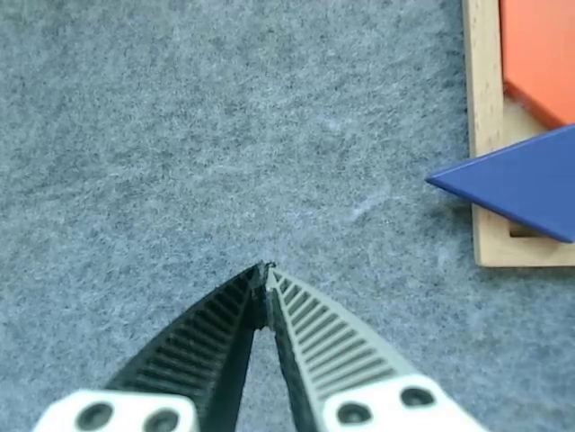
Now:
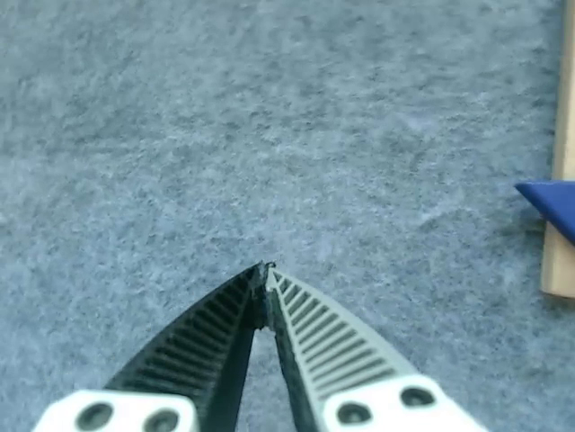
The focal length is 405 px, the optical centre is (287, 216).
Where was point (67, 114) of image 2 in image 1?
[13, 168]
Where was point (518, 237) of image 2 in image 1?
[447, 216]
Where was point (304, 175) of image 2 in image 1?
[239, 191]
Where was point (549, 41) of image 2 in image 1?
[451, 23]
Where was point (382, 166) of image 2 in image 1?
[311, 170]
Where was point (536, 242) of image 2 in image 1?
[465, 218]
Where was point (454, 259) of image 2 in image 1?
[390, 248]
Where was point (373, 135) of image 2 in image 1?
[297, 141]
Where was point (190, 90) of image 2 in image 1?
[122, 126]
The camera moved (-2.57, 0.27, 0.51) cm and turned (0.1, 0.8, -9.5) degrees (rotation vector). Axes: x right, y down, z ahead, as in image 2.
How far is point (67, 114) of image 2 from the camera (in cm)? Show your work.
In image 1: (13, 168)
Lens distortion: small
Without the rotation = (13, 168) rotated by (-0.1, -0.8, 9.5) degrees = (17, 123)
Shift in x = 17 - 67 = -50 px
Pixels from centre = 17 - 287 = -270 px
Depth = (focal length · move right - pixels from centre · move ahead) / shift = (405 · (-2.57) - (-270) · 0.51) / (-50) = (-1040.85 - (-137.7)) / (-50) = -903.15 / (-50) = 18.1 cm
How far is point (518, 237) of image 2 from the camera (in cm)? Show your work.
In image 1: (447, 216)
Lens distortion: small
Without the rotation = (447, 216) rotated by (-0.1, -0.8, 9.5) degrees = (438, 243)
Shift in x = 438 - 518 = -80 px
Pixels from centre = 438 - 287 = 151 px
Depth = (focal length · move right - pixels from centre · move ahead) / shift = (405 · (-2.57) - 151 · 0.51) / (-80) = (-1040.85 - 77.01) / (-80) = -1117.86 / (-80) = 14.0 cm
